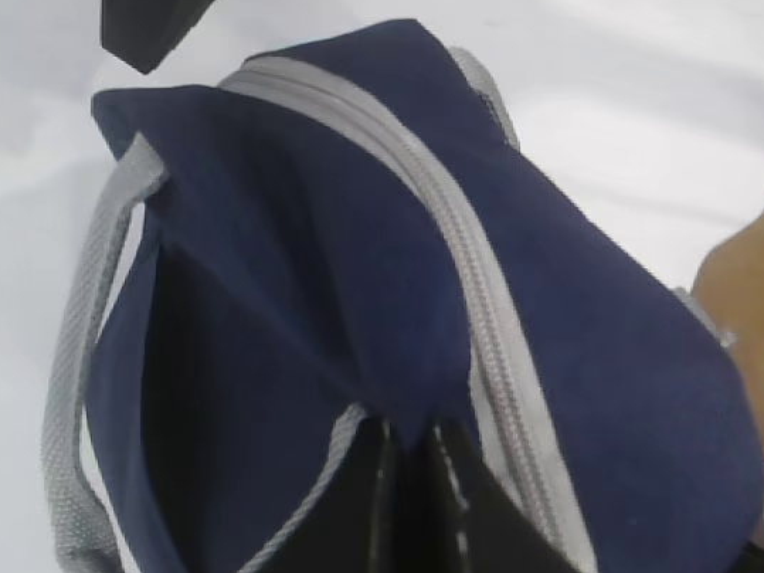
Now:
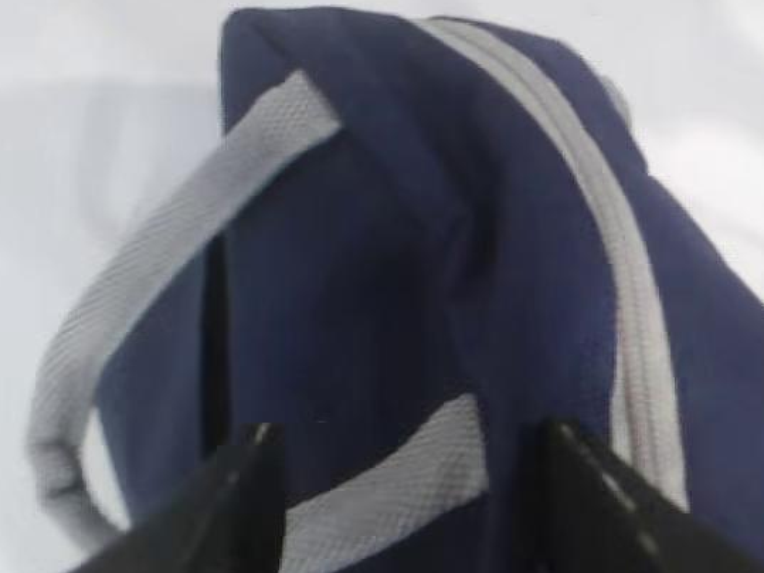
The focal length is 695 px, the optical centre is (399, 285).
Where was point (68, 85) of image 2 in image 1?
[32, 177]
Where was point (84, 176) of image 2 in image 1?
[58, 254]
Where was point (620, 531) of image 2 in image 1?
on the gripper
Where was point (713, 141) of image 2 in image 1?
[627, 112]
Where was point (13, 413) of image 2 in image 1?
[27, 476]
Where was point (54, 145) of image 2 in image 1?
[27, 232]
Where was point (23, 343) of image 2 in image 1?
[26, 413]
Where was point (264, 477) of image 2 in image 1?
on the gripper
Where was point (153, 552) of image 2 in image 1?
on the gripper
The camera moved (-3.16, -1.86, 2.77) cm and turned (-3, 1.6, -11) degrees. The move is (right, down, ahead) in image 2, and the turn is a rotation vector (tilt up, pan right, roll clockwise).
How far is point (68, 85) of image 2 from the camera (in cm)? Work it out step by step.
Match in image 1: (32, 177)
Lens distortion: small
Corrected for the turn = (32, 177) rotated by (3, -1.6, 11) degrees = (34, 66)
Disparity in x = 34 - 68 = -34 px
Pixels from centre = 34 - 399 = -365 px
Depth = (focal length · move right - pixels from centre · move ahead) / disparity = (695 · (-3.16) - (-365) · 2.77) / (-34) = (-2196.2 - (-1011.05)) / (-34) = -1185.15 / (-34) = 34.9 cm
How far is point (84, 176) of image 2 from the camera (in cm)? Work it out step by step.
Match in image 1: (58, 254)
Lens distortion: small
Corrected for the turn = (58, 254) rotated by (3, -1.6, 11) degrees = (47, 149)
Disparity in x = 47 - 84 = -37 px
Pixels from centre = 47 - 399 = -352 px
Depth = (focal length · move right - pixels from centre · move ahead) / disparity = (695 · (-3.16) - (-352) · 2.77) / (-37) = (-2196.2 - (-975.04)) / (-37) = -1221.16 / (-37) = 33.0 cm
